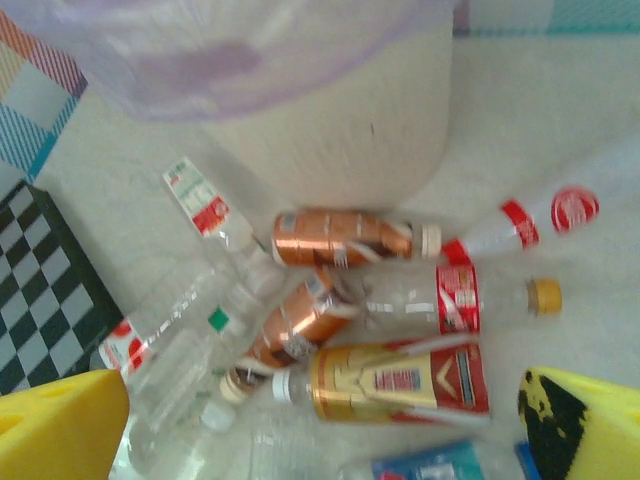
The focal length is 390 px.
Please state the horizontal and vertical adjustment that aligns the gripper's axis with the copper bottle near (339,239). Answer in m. Right by 0.020 m; down by 0.090 m.
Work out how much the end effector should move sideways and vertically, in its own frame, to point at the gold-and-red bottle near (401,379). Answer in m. Right by 0.064 m; down by 0.157 m.
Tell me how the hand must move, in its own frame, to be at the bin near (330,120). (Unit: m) Right by 0.008 m; up by 0.028 m; forward by 0.211 m.
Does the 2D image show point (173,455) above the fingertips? No.
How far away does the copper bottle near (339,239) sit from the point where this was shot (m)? 0.372 m.
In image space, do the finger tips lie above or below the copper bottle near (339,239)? Below.
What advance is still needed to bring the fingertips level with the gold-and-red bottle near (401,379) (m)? 0.158 m.
